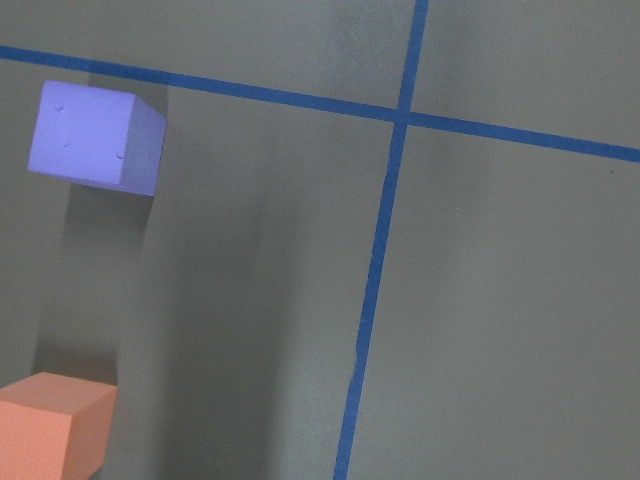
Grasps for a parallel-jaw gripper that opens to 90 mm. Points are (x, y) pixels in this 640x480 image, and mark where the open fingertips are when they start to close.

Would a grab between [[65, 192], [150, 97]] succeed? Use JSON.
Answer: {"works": true}

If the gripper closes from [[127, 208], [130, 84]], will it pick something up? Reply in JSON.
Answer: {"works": true}

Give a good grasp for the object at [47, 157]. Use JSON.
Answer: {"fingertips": [[90, 204], [110, 79]]}

